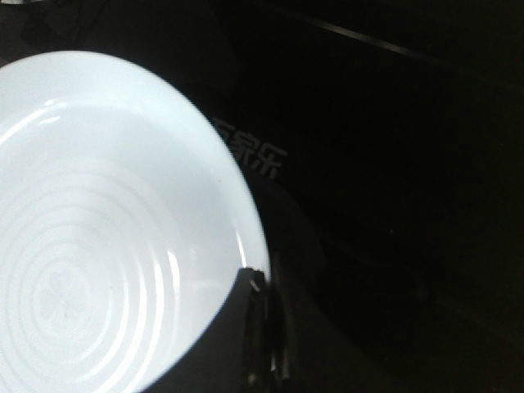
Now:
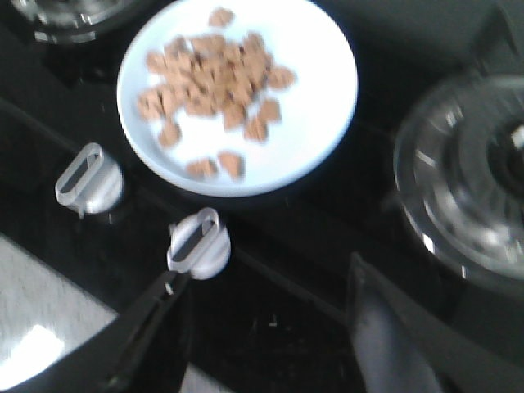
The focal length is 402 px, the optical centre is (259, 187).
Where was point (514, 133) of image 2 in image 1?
out of view
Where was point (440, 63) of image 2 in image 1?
out of view
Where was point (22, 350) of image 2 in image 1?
out of view
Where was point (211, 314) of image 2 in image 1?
out of view
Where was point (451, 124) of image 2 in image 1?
out of view
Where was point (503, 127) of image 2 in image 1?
out of view
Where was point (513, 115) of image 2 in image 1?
out of view
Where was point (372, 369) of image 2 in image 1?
on the gripper
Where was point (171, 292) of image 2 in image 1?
on the gripper
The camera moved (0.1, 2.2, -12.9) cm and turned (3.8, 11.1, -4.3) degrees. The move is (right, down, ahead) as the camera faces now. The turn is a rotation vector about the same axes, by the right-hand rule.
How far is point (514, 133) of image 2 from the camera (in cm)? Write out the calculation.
In image 1: out of view, so can't triangulate
Depth ≈ 27.4 cm
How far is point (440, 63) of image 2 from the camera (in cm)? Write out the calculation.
In image 1: out of view, so can't triangulate
Depth ≈ 33.0 cm
